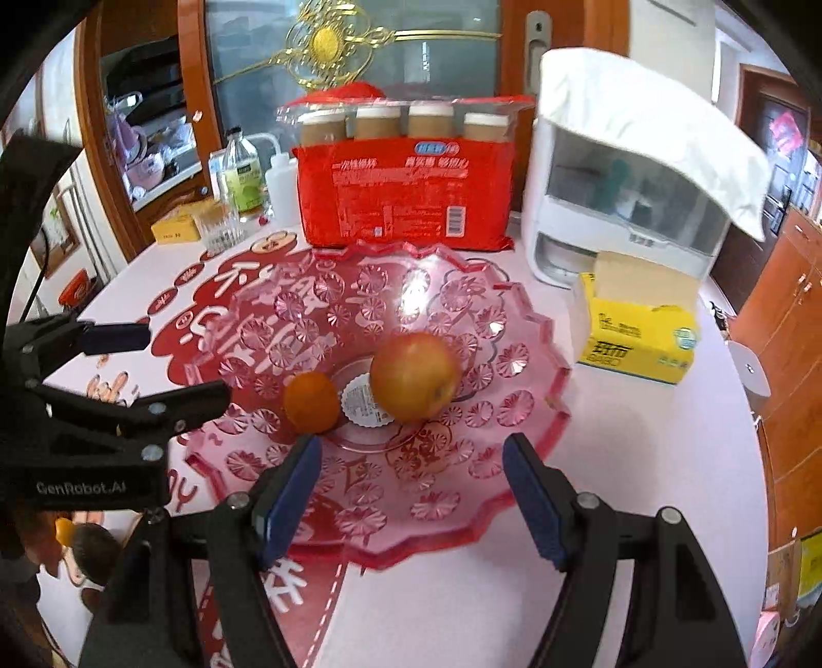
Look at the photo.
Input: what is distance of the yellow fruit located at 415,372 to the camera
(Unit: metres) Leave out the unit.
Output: 0.196
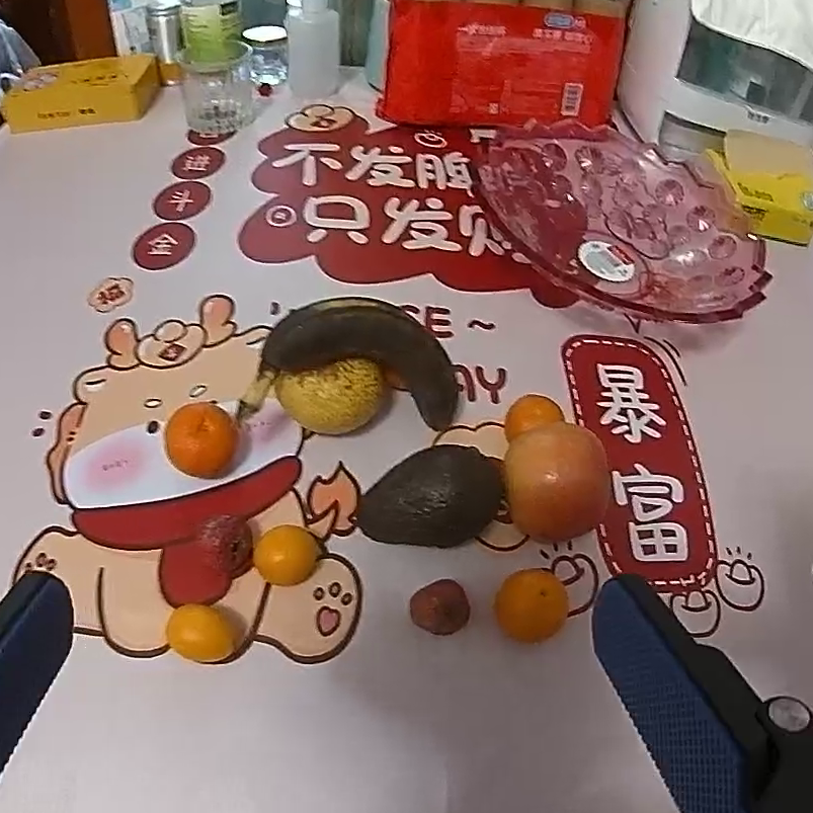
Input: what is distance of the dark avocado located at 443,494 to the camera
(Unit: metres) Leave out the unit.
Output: 0.317
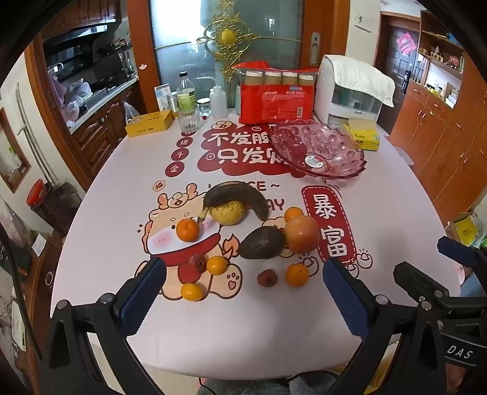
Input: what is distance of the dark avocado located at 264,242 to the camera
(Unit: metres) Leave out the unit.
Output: 0.295
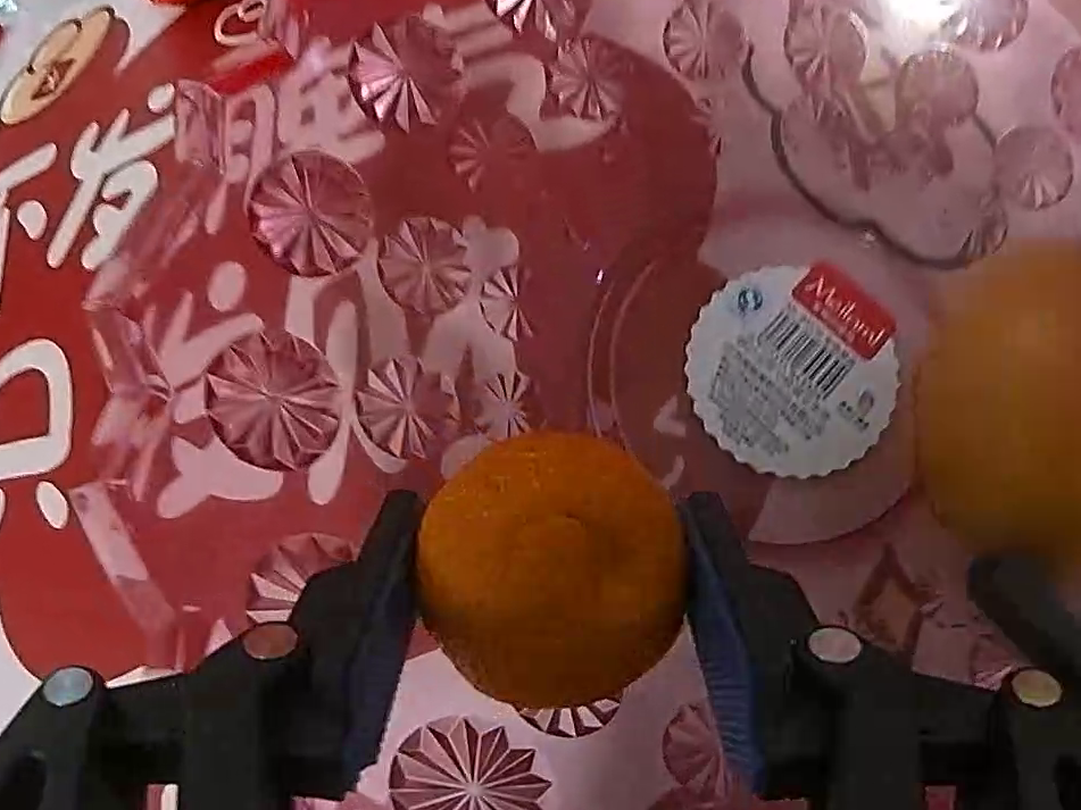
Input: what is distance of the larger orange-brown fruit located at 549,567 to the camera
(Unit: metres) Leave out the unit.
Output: 0.088
